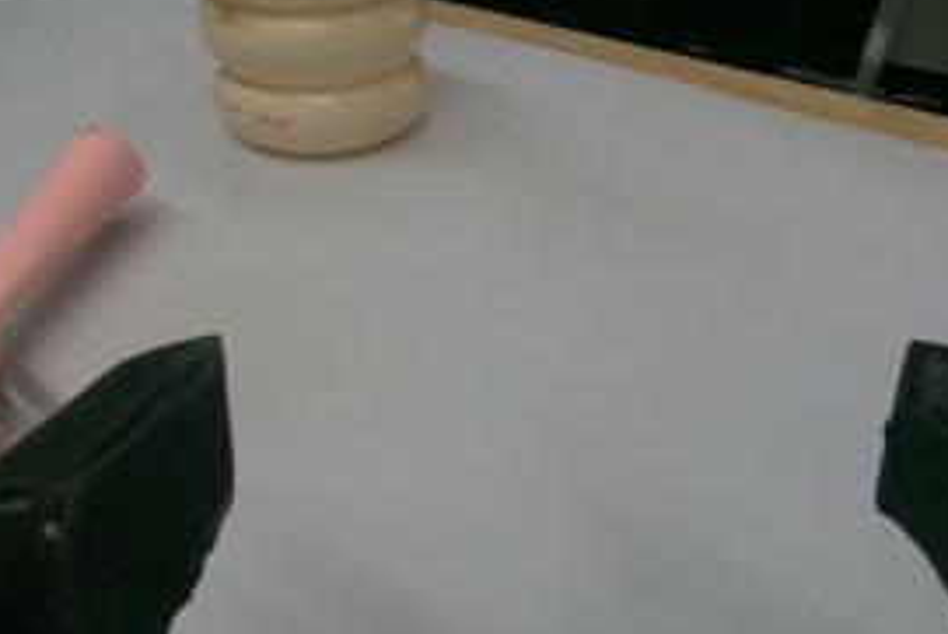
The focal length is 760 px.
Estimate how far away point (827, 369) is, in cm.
24.0
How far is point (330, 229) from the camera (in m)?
0.30
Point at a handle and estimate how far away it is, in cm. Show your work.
Pixel: (89, 183)
Edges: (14, 219), (58, 263)
Span in pixels = sqrt((58 - 14)^2 + (263 - 219)^2) = 62 px
Physical span: about 2.1 cm
Distance = focal length * physical span / span in pixels = 760 * 2.1 / 62 = 25.7 cm
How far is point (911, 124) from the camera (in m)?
0.39
